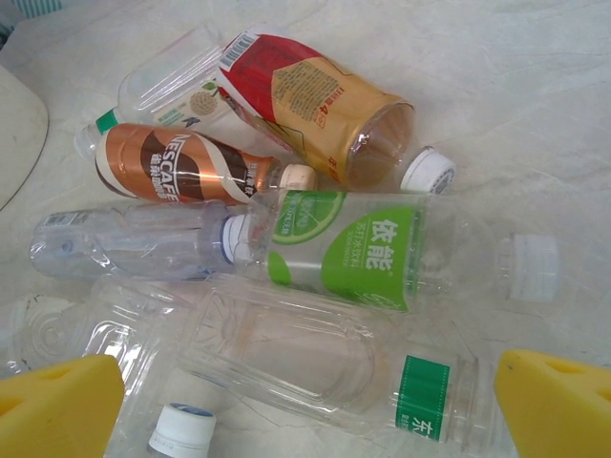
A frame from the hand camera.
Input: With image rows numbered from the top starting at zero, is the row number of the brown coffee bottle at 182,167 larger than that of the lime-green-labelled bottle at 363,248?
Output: no
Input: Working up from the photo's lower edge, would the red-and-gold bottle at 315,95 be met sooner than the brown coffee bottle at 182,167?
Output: no
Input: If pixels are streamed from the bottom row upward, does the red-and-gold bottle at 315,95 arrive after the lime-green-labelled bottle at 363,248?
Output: yes
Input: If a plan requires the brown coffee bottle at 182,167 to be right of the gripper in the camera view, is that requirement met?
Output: no
